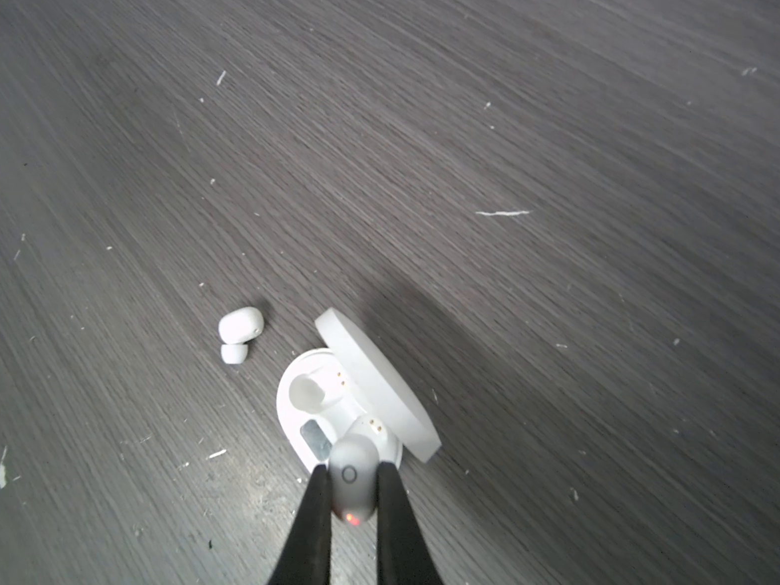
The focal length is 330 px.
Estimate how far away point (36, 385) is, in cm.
19.0
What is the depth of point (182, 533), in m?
0.16
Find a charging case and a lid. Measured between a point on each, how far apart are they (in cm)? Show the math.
Charging case: pixel (323, 397), depth ≈ 13.9 cm
Lid: pixel (380, 389), depth ≈ 10.2 cm
Gap in the image plane ≈ 2.4 cm
Depth gap = 13.9 − 10.2 = 3.7 cm
Total distance = √(gap in the image plane² + depth gap²) = √(2.4² + 3.7²) = 4.4 cm
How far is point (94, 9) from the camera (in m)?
0.25
